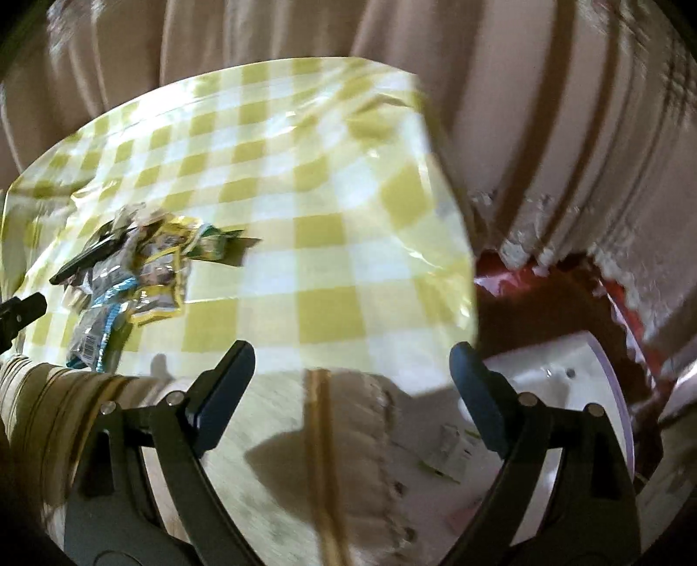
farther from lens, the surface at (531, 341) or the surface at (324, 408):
surface at (531, 341)
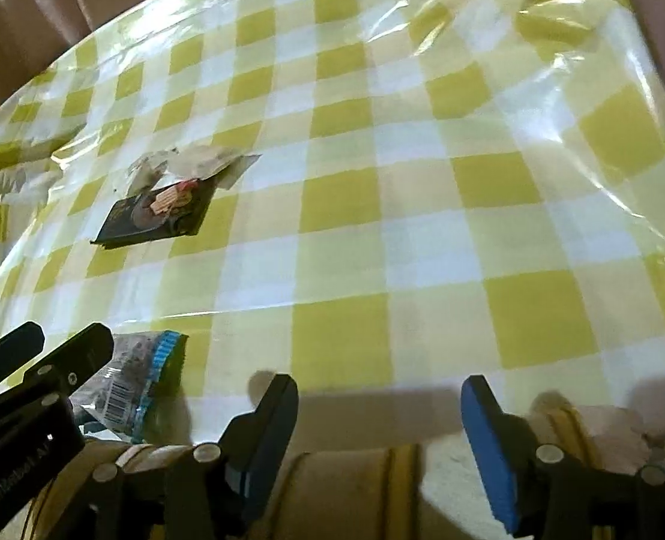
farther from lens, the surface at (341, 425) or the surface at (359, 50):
surface at (359, 50)
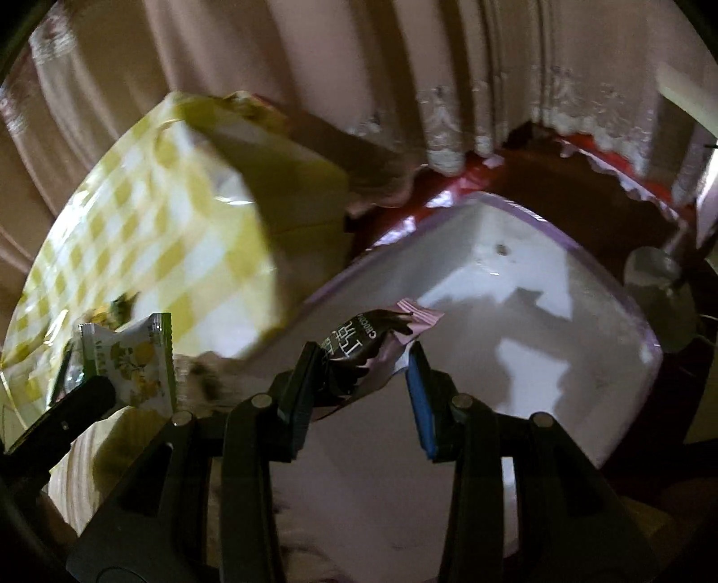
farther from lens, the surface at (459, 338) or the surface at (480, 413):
surface at (459, 338)
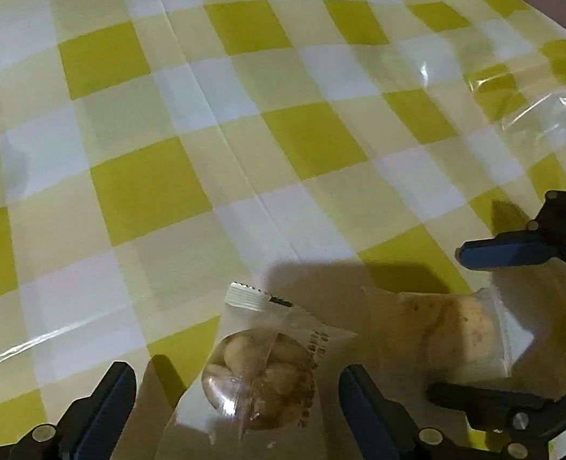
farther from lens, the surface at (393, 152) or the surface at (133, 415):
surface at (393, 152)
